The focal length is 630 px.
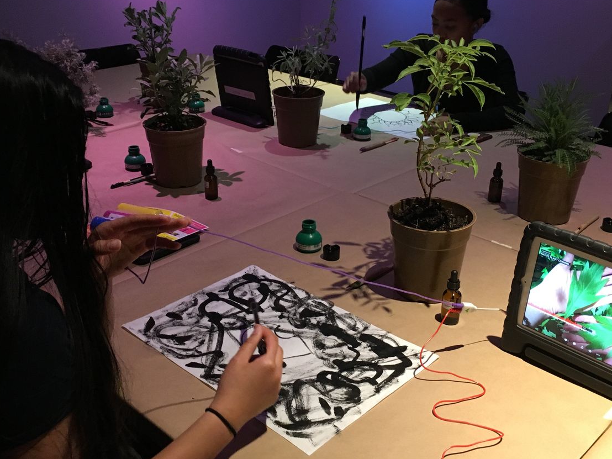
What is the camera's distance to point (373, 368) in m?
1.04

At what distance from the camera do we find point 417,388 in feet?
3.28

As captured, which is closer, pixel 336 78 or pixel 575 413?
pixel 575 413

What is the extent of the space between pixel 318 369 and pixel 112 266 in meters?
0.43

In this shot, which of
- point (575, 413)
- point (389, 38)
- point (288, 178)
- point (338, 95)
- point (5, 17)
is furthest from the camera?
point (389, 38)

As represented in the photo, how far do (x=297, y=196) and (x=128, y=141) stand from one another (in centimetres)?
71

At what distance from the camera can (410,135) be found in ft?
7.10

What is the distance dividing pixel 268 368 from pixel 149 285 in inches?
18.2

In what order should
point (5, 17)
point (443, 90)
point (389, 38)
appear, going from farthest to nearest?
1. point (389, 38)
2. point (5, 17)
3. point (443, 90)

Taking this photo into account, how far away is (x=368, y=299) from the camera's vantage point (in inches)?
48.5

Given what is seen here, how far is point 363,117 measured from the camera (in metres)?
2.28

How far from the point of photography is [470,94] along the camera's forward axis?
242 centimetres

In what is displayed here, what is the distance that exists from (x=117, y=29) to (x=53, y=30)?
15.7 inches

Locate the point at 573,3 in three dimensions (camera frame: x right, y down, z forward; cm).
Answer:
(152, -129, 355)

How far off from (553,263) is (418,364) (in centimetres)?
27

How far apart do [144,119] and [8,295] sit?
1690 mm

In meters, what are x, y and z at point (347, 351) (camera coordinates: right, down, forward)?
(0.07, 0.21, 1.08)

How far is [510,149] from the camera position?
80.3 inches

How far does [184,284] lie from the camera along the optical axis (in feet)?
4.20

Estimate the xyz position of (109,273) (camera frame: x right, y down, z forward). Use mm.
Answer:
(-362, 82, 1168)

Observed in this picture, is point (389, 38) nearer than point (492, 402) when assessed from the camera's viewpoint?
No

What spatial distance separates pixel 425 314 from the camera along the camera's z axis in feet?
3.89
